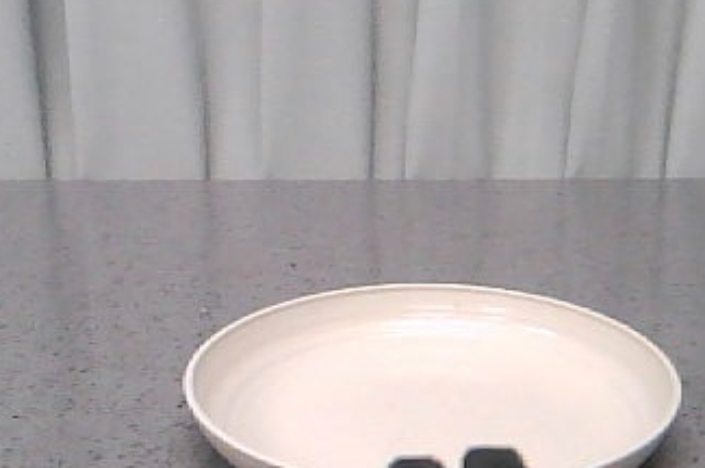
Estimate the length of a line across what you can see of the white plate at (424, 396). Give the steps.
Real size ≈ 19.0 cm
Opposite edges: (192, 407), (680, 386)
Size in pixels = sqrt((680 - 192)^2 + (407 - 386)^2) = 488 px
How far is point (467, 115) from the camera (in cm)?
85.9
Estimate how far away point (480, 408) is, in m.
0.452
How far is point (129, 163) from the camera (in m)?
0.842
